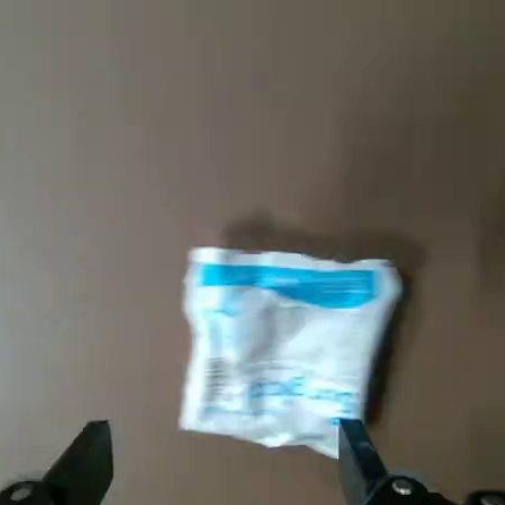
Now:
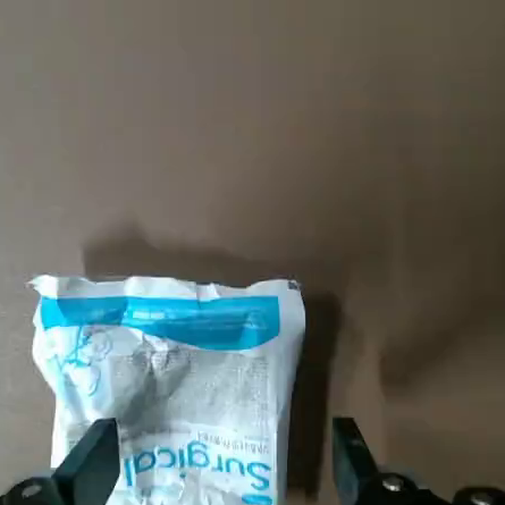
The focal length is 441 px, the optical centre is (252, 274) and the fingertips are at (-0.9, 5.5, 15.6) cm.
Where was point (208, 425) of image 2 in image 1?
[311, 364]
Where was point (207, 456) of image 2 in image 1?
[306, 388]
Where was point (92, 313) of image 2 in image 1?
[238, 277]
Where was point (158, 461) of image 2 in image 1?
[268, 390]
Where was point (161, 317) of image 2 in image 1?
[287, 281]
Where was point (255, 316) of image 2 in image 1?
[358, 284]
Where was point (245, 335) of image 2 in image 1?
[349, 297]
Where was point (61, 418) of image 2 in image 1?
[204, 354]
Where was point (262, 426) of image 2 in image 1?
[354, 366]
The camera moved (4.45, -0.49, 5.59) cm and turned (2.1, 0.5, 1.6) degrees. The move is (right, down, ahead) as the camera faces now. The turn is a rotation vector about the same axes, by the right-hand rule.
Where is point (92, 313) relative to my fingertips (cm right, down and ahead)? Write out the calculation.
Same point in image 1: (238, 277)
Lens distortion: small
Corrected for the turn = (238, 277) rotated by (-2.1, -0.5, -1.6) degrees = (234, 294)
Disparity in x = 234 - 92 = 142 px
Pixels from centre = 234 - 252 = -18 px
Depth = (focal length * move right - pixels from centre * move ahead) / disparity = (441 * 4.45 - (-18) * 5.59) / 142 = (1962.45 - (-100.62)) / 142 = 2063.07 / 142 = 14.5 cm
Right of the camera = (x - centre x) * depth / focal length = (92 - 252) * 14.5 / 441 = -5.3 cm
Down from the camera = (y - centre y) * depth / focal length = (313 - 274) * 14.5 / 441 = 1.3 cm
Offset = (right, down, depth) - fingertips = (-5.3, 1.3, 14.5) - (-0.9, 5.5, 15.6) = (-4.4, -4.2, -1.1) cm
Would the fingertips close on that exact spot? no
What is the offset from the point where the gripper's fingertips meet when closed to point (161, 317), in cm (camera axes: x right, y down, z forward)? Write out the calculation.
Same point in image 1: (287, 281)
Lens distortion: small
Corrected for the turn = (287, 281) rotated by (-2.1, -0.5, -1.6) degrees = (284, 296)
Disparity in x = 284 - 161 = 123 px
Pixels from centre = 284 - 252 = 32 px
Depth = (focal length * move right - pixels from centre * move ahead) / disparity = (441 * 4.45 - 32 * 5.59) / 123 = (1962.45 - 178.88) / 123 = 1783.57 / 123 = 14.5 cm
Right of the camera = (x - centre x) * depth / focal length = (161 - 252) * 14.5 / 441 = -3.0 cm
Down from the camera = (y - centre y) * depth / focal length = (317 - 274) * 14.5 / 441 = 1.4 cm
Offset = (right, down, depth) - fingertips = (-3.0, 1.4, 14.5) - (-0.9, 5.5, 15.6) = (-2.1, -4.1, -1.1) cm
Would the fingertips close on that exact spot? no
